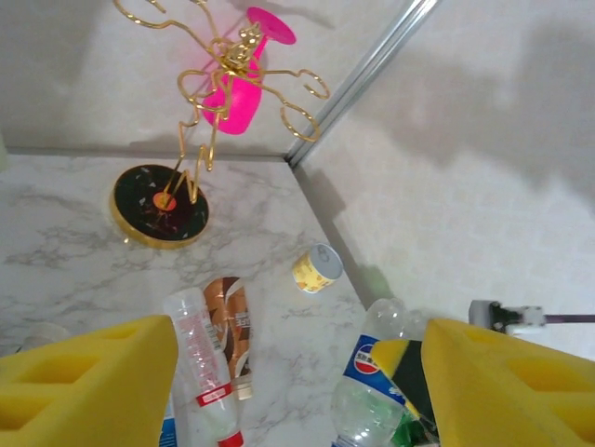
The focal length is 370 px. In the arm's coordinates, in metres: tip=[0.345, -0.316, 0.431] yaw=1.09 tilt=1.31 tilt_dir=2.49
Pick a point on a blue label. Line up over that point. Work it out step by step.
Blue label: at (363, 370)
Going straight down, the gripper lands: below the picture
Offset right in the picture ≈ 0.180 m
Offset up in the picture ≈ 0.081 m
Picture right, in the arm's axes = (cos(yaw), sin(yaw)) = (cos(1.09), sin(1.09)) = (0.462, 0.887)
Picture up, in the arm's axes = (-sin(yaw), cos(yaw)) = (-0.887, 0.462)
Move = offset right × picture right + offset up × picture up = 0.180 × (0.462, 0.887) + 0.081 × (-0.887, 0.462) = (0.011, 0.197) m
Target = tip + move = (0.345, -0.316) + (0.011, 0.197) = (0.356, -0.119) m
Distance to move = √(0.011² + 0.197²) = 0.197 m
Lined up before moving (within 0.02 m)? 0.197 ≥ 0.02, so no
